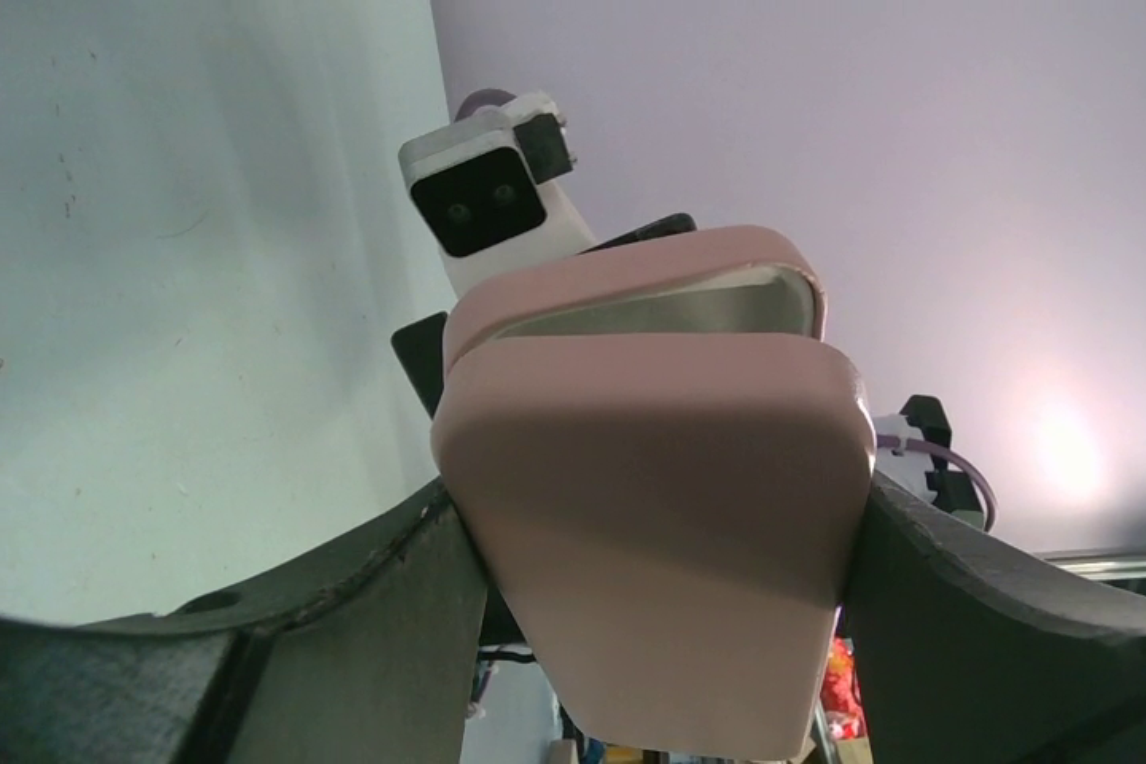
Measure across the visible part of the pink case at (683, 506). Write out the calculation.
True size ≈ 6.9 cm
Endpoints: (483, 552), (871, 464)
Size in the image = √((871 - 483)² + (552 - 464)²) = 398 px
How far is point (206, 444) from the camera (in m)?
0.278
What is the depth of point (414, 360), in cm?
23.9
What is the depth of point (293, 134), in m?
0.361
